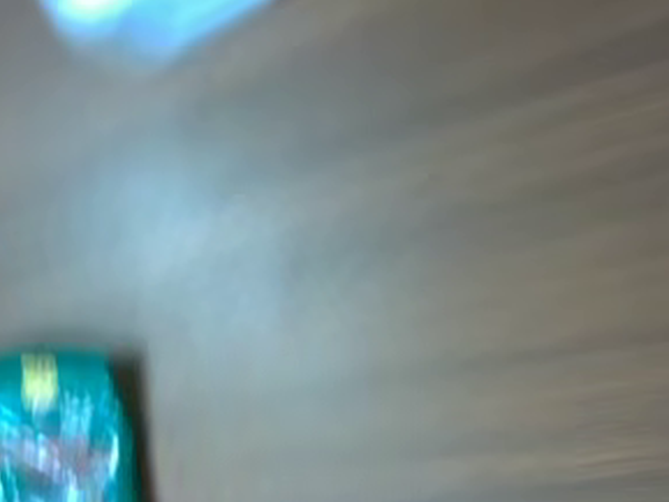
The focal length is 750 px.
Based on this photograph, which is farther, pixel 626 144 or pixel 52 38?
pixel 52 38

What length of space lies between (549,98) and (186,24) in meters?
0.157

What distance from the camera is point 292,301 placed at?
359mm

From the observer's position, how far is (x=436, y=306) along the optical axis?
0.332 m

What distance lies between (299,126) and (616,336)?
0.536 ft

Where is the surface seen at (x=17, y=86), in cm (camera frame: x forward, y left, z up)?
(41.7, 17.9, 9.2)

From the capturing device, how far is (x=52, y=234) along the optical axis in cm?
41.7

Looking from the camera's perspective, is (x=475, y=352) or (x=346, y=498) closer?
(x=475, y=352)

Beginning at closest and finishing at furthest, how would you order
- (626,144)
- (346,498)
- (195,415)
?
(626,144) < (346,498) < (195,415)

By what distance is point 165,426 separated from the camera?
15.62 inches

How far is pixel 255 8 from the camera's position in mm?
349

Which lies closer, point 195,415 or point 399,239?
point 399,239

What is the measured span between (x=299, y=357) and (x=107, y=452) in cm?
12.7

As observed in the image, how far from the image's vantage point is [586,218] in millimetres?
305

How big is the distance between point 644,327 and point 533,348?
0.043 metres

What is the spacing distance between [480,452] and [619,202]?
119mm

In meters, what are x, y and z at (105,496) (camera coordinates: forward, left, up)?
(0.398, 0.127, -0.136)

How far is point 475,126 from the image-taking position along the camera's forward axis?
31.9cm

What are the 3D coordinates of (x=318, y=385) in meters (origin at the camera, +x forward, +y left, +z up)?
(0.358, 0.008, -0.065)

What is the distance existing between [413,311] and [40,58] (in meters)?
0.247

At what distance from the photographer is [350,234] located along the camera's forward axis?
0.345 metres

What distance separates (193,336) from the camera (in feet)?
1.260

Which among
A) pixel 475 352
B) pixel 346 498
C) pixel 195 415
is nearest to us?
pixel 475 352
